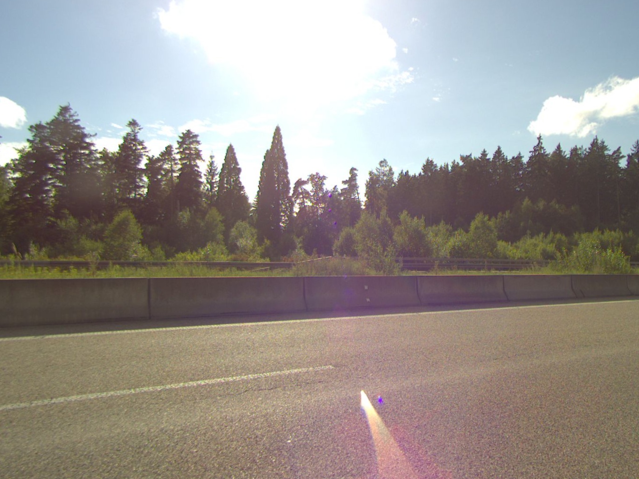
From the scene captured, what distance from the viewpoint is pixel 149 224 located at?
63594mm

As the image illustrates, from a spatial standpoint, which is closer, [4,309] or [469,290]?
[4,309]

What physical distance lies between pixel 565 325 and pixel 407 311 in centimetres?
340

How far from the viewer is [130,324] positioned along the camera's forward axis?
8.66m

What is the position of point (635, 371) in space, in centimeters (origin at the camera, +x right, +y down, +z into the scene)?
(408, 163, 575)

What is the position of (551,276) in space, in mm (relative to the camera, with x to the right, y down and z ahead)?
(8049, 1221, 15687)

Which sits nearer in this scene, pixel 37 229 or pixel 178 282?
pixel 178 282

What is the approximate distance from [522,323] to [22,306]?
9.64 m

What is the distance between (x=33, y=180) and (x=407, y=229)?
5143 centimetres

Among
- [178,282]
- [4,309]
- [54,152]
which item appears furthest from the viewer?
[54,152]

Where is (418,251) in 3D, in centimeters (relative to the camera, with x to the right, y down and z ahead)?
(920, 105, 4239)

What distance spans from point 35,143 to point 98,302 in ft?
226

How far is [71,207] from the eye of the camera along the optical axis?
64.6m

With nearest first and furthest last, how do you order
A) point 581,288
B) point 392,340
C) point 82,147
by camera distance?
point 392,340 < point 581,288 < point 82,147

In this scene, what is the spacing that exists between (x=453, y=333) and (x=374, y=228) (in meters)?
33.3

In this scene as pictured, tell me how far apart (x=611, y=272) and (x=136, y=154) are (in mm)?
68588

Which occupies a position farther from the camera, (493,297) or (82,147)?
(82,147)

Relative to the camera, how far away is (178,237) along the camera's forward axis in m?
67.3

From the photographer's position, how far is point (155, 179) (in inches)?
2884

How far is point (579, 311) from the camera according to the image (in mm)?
11487

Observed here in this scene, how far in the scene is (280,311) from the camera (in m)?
10.6

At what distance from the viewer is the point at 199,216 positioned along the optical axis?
2742 inches

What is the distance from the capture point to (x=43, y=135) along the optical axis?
6460 cm
